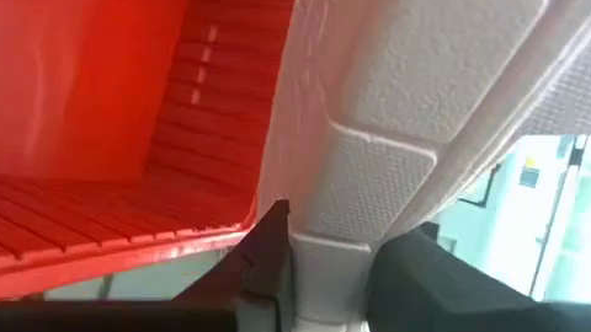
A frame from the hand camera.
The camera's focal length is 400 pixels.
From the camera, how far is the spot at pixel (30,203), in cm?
Approx. 34.3 cm.
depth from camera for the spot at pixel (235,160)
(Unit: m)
Approx. 0.565 m.
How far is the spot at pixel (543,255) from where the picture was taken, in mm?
Approx. 2978 mm.
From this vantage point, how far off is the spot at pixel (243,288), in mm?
Approx. 64 mm.
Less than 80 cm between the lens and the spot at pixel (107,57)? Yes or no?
Yes.
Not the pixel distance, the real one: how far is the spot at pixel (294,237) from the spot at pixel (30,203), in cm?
Approx. 35.0 cm.
